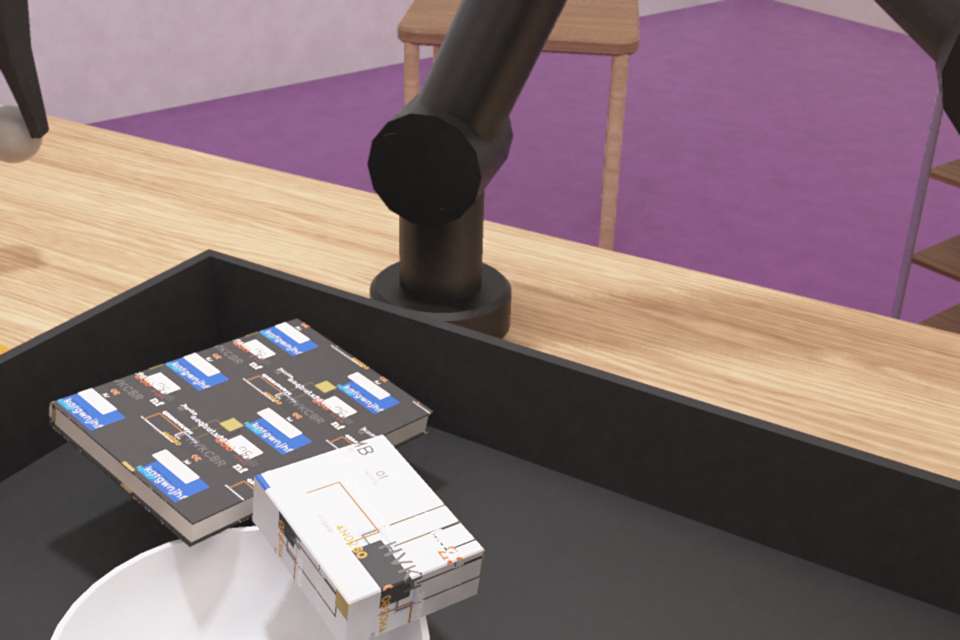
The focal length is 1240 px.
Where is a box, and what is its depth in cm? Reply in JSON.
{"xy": [366, 538], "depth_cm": 54.7}
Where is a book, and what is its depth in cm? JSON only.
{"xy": [231, 423], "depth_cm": 65.5}
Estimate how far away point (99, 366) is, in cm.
75.4
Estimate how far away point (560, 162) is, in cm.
293.9
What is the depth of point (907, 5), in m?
0.587
